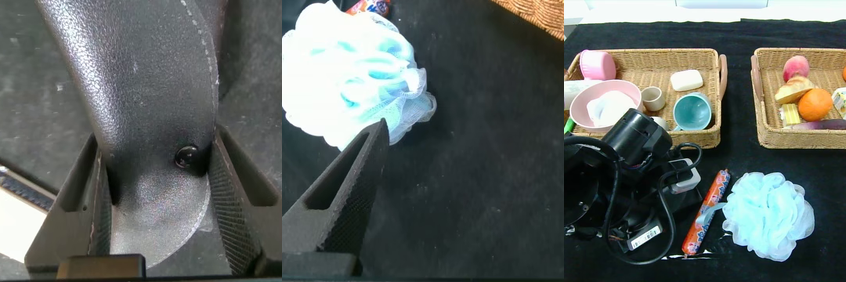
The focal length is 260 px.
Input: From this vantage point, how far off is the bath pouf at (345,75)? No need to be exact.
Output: 22 centimeters.
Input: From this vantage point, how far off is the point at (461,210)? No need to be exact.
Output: 27 centimeters.
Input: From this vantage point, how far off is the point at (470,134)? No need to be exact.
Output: 27 centimeters.
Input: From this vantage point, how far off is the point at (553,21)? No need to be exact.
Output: 22 centimeters.
